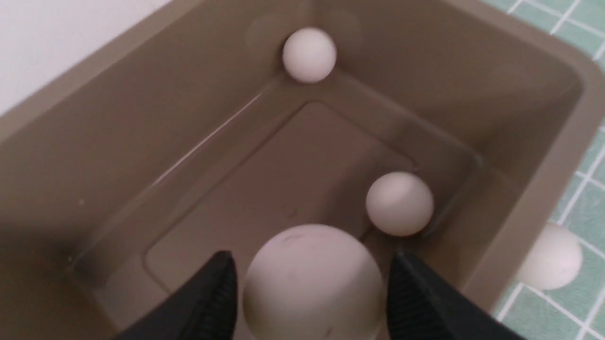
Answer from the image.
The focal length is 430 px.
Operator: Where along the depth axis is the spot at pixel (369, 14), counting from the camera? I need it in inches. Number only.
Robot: 11.8
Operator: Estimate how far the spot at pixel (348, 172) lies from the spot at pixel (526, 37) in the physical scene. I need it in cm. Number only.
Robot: 14.2
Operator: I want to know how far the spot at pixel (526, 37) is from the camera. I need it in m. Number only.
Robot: 0.245
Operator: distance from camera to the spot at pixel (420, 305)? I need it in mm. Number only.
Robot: 93
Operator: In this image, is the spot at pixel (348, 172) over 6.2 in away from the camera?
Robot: Yes.
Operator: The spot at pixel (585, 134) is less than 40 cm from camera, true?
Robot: Yes.
